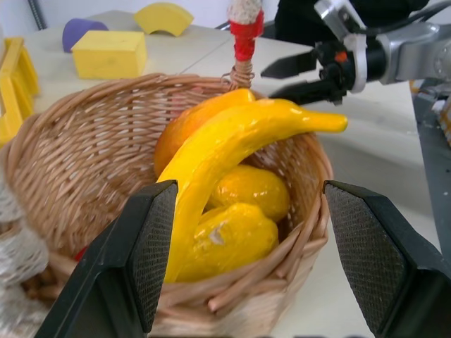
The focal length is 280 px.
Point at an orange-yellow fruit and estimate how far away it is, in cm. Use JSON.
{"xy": [194, 122], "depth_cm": 22.3}
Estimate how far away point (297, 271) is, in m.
0.13
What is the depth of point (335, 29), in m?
0.29
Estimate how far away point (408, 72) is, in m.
0.28
